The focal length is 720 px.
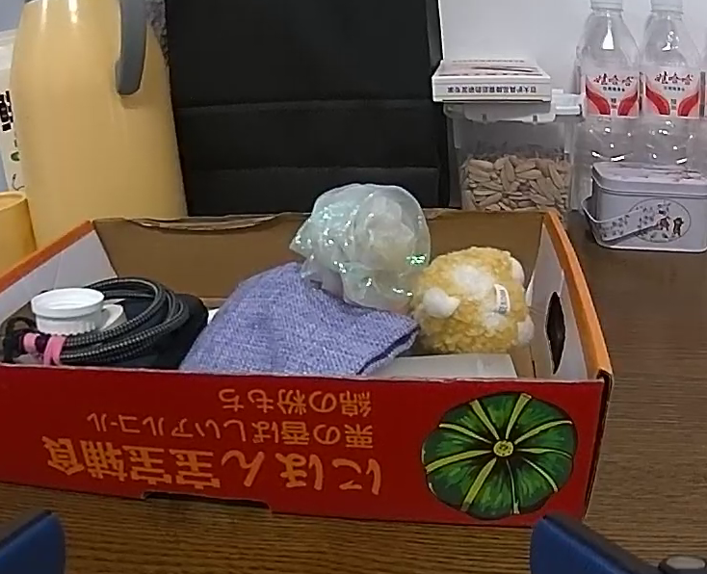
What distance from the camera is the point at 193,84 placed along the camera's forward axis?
66.1cm

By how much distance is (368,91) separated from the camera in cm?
62.2

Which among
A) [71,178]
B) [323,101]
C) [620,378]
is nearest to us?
[620,378]

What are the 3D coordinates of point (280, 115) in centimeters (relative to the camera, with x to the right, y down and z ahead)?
(-6.6, -16.0, 65.0)

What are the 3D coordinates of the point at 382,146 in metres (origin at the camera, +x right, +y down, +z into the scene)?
(0.027, -0.126, 0.637)

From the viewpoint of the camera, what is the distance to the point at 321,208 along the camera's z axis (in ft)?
1.152

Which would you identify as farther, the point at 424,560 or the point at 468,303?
the point at 468,303

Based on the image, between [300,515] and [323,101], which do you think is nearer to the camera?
[300,515]

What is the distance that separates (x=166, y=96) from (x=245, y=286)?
0.265 m

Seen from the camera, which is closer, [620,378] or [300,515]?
[300,515]

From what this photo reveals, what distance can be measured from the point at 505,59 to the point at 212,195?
0.325m

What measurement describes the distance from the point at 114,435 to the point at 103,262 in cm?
24.7

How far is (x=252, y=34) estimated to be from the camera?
0.633 meters

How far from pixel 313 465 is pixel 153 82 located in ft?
1.312

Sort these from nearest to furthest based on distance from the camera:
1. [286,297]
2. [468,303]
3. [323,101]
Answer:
1. [468,303]
2. [286,297]
3. [323,101]

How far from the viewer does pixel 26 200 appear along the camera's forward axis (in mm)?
594

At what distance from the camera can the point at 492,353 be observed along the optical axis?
328 millimetres

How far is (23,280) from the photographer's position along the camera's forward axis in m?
0.416

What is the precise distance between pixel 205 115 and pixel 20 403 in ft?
1.419

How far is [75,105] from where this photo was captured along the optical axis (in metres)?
0.529

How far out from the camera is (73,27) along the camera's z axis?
0.516 metres

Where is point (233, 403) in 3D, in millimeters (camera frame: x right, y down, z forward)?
(-46, 45, 271)
